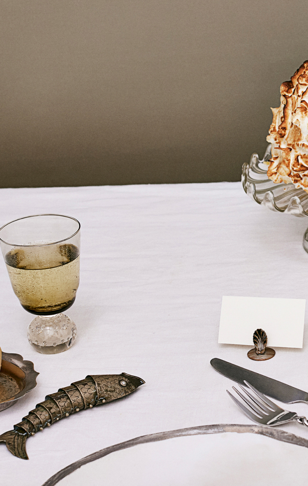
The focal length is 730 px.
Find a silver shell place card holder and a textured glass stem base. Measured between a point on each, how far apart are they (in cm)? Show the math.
Silver shell place card holder: at (260, 347), depth ≈ 74.1 cm
Textured glass stem base: at (52, 333), depth ≈ 76.3 cm
Gap across the image ≈ 21.5 cm
Depth gap = 76.3 - 74.1 = 2.2 cm
Total distance = √(gap across the image² + depth gap²) = √(21.5² + 2.2²) = 21.6 cm
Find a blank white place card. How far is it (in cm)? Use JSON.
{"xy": [264, 318], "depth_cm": 77.5}
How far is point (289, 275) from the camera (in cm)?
88.9
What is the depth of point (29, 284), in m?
0.730
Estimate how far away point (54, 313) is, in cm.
75.4
